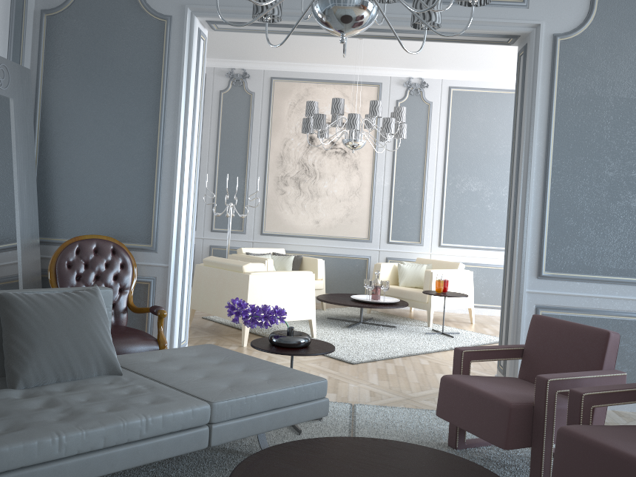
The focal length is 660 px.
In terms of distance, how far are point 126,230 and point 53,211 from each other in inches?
18.7

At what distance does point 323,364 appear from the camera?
4547 mm

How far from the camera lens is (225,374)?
2669 millimetres

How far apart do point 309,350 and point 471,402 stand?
2.58 ft

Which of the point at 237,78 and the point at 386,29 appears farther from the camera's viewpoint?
the point at 237,78

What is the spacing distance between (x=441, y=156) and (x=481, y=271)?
139cm

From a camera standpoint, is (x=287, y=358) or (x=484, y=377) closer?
(x=484, y=377)

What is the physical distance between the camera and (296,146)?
7.57 meters

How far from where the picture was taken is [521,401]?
2.58 meters

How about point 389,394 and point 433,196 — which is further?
point 433,196

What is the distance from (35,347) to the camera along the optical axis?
7.61ft

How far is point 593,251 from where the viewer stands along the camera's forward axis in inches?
151

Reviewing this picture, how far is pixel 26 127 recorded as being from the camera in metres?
3.85

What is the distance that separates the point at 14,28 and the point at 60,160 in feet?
2.64

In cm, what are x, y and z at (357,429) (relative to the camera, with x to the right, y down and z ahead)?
(19, 92, 320)

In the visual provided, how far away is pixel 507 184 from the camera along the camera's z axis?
293 inches

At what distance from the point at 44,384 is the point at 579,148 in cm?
309

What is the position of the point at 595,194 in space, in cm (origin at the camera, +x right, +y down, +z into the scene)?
(163, -26, 383)

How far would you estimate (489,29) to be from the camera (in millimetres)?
3850

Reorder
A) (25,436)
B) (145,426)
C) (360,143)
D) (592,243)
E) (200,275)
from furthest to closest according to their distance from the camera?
1. (360,143)
2. (200,275)
3. (592,243)
4. (145,426)
5. (25,436)

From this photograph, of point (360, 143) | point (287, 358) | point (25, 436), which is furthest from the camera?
point (360, 143)

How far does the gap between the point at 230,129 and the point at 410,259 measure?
102 inches

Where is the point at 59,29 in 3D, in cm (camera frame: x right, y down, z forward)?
(-159, -128, 400)
